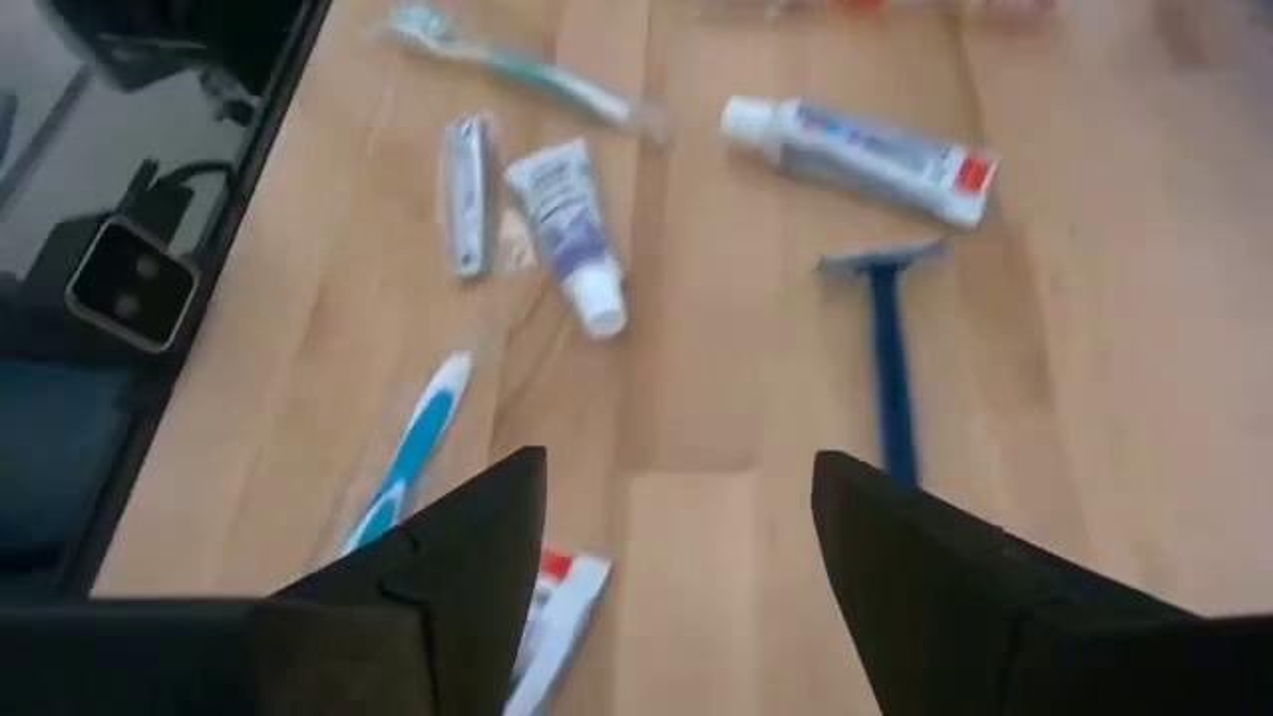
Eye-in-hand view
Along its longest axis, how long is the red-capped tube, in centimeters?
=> 10.2 centimetres
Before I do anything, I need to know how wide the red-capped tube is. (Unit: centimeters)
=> 2.5 centimetres
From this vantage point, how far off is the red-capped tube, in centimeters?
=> 23.6 centimetres
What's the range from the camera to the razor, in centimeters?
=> 21.0 centimetres
